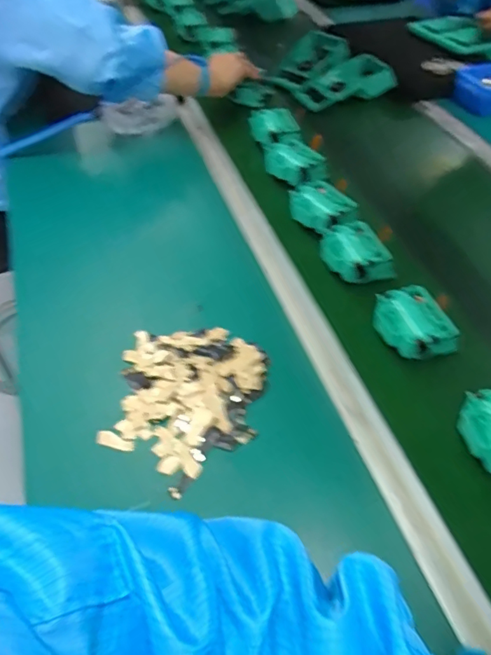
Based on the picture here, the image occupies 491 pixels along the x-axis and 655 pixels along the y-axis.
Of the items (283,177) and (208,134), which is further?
(208,134)

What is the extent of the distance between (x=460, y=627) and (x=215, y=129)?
83.2cm

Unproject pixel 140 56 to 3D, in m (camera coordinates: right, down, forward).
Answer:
(-0.149, -0.384, 0.698)

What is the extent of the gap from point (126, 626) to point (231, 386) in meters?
0.273

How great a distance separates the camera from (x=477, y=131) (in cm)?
91.0

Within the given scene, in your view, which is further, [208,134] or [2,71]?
[208,134]

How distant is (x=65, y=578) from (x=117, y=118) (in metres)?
0.756

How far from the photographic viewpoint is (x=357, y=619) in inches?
10.76

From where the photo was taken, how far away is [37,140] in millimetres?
777

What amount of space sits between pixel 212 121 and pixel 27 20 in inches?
13.38

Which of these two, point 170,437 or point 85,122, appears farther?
point 85,122

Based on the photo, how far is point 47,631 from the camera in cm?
21.0

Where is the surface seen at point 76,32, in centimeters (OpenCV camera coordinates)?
(-22.9, -39.8, 66.3)

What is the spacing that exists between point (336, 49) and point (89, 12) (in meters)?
0.526

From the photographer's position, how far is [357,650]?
0.257 meters

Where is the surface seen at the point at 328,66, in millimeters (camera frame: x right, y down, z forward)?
(168, -527, 993)

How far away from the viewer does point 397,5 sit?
1.389 m

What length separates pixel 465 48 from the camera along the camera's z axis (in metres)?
1.049

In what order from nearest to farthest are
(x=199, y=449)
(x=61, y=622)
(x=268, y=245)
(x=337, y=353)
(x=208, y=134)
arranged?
(x=61, y=622)
(x=199, y=449)
(x=337, y=353)
(x=268, y=245)
(x=208, y=134)

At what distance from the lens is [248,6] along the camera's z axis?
125.2cm

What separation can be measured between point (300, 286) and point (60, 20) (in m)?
0.496

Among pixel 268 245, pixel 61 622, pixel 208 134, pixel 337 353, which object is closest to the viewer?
pixel 61 622

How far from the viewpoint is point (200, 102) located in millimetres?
908
